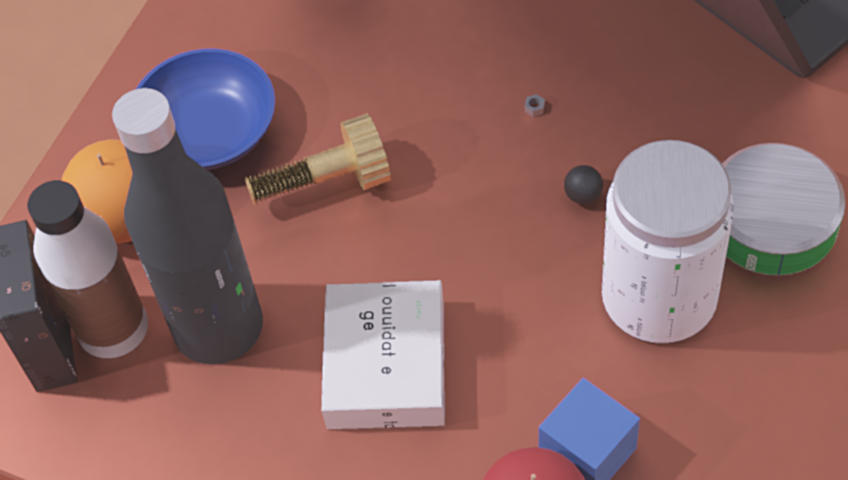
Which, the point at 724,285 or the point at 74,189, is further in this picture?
the point at 724,285

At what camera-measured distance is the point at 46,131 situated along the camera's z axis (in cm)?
224.4

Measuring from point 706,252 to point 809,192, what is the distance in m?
0.135

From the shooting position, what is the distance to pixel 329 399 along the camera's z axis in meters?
0.975

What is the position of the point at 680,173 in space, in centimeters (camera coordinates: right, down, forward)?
(14.8, -3.8, 92.6)

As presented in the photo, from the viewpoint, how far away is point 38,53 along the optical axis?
7.613 feet

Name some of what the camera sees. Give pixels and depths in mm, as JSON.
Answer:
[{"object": "bottle", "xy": [185, 236], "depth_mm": 903}, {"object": "can", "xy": [782, 208], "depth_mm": 1017}]

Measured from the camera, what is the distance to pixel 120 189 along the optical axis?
1030mm

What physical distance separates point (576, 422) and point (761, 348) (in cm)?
14.4

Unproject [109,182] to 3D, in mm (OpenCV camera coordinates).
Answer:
(-202, -37, 1030)

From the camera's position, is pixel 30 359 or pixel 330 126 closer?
pixel 30 359

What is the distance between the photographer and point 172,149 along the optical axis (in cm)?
86.2

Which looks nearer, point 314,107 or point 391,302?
point 391,302

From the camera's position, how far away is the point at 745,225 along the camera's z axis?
1.013 meters

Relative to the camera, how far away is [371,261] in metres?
1.058

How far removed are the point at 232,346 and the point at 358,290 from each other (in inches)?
3.43

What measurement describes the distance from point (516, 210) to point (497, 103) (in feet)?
0.296

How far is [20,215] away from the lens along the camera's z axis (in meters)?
1.096
